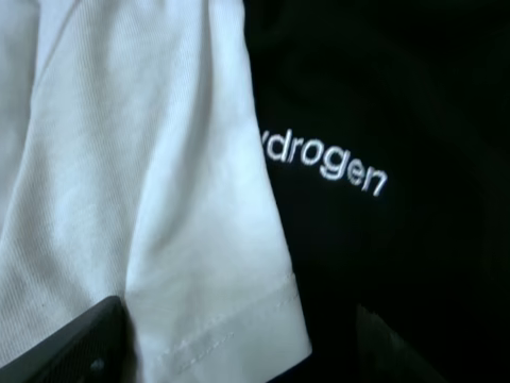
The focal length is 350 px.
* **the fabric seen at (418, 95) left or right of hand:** right
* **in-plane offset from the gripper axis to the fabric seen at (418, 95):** right by 6.2 centimeters; up by 5.0 centimeters
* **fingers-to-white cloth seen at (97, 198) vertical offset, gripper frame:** up by 2.4 centimeters
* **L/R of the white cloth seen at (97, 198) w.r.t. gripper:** left
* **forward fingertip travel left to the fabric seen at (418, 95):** 5.3 centimeters
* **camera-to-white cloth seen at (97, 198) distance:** 10.5 centimeters
